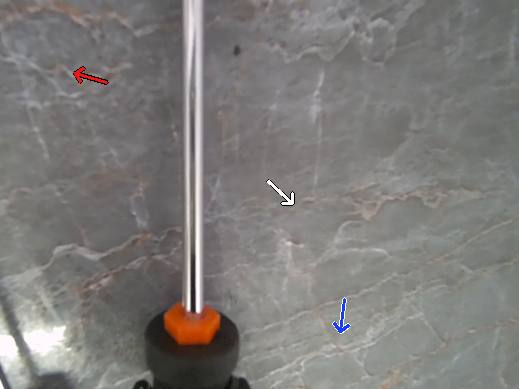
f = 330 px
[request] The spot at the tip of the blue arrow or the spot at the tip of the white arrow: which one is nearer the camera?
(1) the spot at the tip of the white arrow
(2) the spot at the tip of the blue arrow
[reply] 1
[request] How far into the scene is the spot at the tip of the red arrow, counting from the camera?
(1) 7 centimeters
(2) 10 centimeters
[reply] 1
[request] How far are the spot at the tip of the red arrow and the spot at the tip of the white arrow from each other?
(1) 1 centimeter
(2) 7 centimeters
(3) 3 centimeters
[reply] 2
